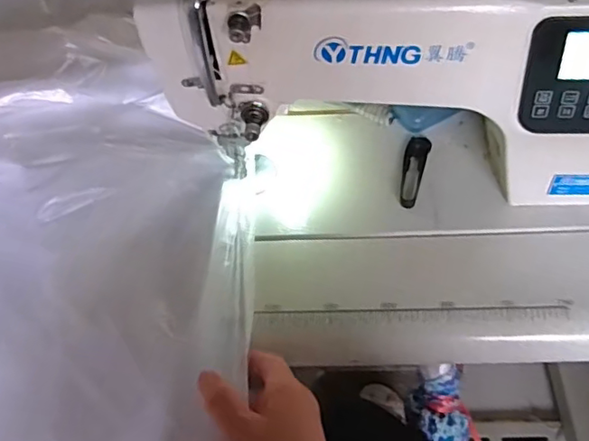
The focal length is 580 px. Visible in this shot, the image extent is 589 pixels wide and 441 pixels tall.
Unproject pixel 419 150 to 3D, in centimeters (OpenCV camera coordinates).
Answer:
(13.7, -7.8, 60.9)

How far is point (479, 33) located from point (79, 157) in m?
0.370

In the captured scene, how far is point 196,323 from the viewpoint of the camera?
0.500 m

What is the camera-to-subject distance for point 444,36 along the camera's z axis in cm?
41.7

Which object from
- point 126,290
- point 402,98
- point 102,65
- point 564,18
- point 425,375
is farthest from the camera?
point 425,375

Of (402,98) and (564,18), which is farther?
(402,98)

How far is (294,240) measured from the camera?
0.571 m

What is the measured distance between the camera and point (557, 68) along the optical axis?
41.7 cm

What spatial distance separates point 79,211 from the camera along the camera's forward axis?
518 mm

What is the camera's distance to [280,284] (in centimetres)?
53.8

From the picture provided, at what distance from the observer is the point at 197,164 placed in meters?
0.596

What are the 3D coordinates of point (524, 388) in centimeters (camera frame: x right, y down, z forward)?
(47.8, 34.0, 118.9)

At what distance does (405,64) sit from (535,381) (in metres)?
0.967

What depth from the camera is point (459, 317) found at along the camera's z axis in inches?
19.55

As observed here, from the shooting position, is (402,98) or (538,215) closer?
(402,98)

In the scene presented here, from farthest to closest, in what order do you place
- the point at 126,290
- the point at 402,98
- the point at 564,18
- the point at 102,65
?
the point at 102,65 > the point at 126,290 > the point at 402,98 > the point at 564,18

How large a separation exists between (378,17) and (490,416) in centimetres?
100.1

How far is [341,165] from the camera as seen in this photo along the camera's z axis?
0.617 m

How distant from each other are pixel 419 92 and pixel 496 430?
36.24 inches

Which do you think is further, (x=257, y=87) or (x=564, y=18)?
(x=257, y=87)

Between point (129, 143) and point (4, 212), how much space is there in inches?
4.79

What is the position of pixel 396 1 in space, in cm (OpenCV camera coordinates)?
(7.7, -16.4, 41.0)
